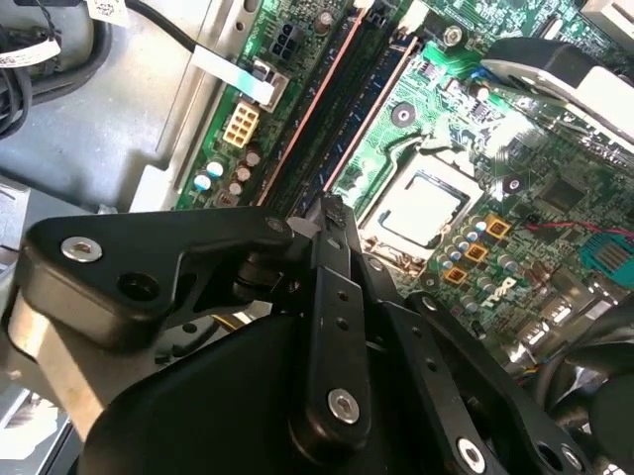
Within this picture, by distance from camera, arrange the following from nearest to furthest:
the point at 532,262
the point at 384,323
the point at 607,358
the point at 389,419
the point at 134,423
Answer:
1. the point at 134,423
2. the point at 389,419
3. the point at 384,323
4. the point at 607,358
5. the point at 532,262

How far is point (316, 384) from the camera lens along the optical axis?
64 mm

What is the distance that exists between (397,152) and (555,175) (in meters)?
0.089

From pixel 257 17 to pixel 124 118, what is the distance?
0.088 m

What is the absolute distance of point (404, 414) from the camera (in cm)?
7.5

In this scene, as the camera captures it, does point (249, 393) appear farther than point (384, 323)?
No

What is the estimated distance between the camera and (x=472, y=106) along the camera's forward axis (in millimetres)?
190

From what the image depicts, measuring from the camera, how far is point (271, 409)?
6.5 cm

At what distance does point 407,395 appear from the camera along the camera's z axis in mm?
77

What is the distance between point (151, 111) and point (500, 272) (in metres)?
0.222

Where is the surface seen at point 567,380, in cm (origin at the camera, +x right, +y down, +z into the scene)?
(13.1, 7.5, 20.2)

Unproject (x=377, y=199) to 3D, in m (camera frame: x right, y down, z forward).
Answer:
(0.033, -0.020, 0.210)

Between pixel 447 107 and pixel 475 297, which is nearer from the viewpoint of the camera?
pixel 447 107

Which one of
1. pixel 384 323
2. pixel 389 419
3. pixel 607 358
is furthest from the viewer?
pixel 607 358

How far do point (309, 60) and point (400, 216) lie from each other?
0.303 feet

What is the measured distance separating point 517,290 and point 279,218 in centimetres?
19.8

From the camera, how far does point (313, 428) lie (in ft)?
0.190

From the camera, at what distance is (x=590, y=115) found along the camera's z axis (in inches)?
4.91

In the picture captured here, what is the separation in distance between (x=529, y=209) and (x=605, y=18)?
9.6 cm

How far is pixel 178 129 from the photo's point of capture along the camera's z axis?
20.4 centimetres

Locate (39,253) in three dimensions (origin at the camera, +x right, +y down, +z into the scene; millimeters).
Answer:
(-46, 3, 64)

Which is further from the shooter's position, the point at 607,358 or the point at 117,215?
the point at 607,358

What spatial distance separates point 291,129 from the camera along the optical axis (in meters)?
0.178
